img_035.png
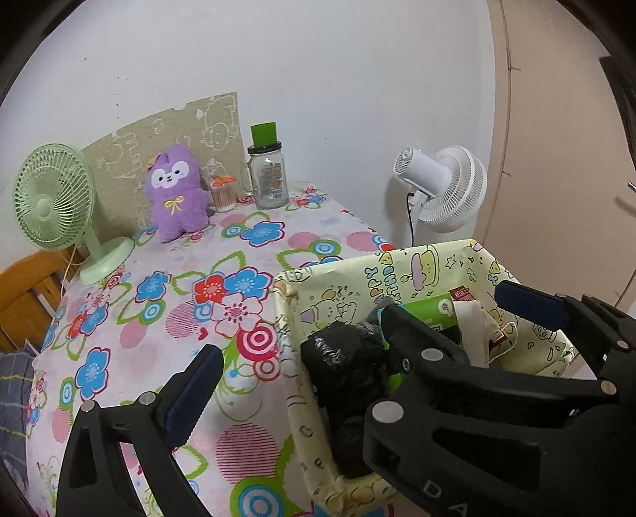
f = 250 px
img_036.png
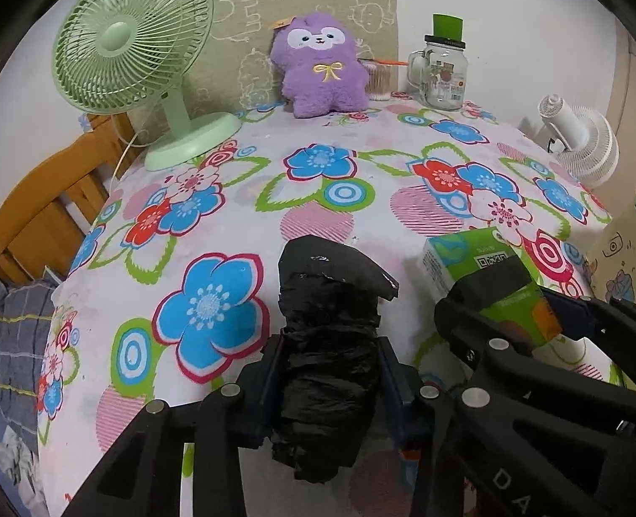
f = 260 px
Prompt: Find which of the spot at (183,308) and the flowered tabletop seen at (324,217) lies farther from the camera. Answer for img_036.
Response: the flowered tabletop seen at (324,217)

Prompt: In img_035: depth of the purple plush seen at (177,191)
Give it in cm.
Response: 42.9 cm

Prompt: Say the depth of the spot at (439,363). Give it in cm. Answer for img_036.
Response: 11.7 cm

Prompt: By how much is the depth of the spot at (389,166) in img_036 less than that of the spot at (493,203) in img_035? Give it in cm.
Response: 69.3 cm

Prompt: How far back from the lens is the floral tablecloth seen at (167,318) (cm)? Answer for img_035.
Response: 28.9 cm

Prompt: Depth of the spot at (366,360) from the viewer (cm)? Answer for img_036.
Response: 9.8 cm

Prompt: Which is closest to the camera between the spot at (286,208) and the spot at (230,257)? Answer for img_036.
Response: the spot at (230,257)

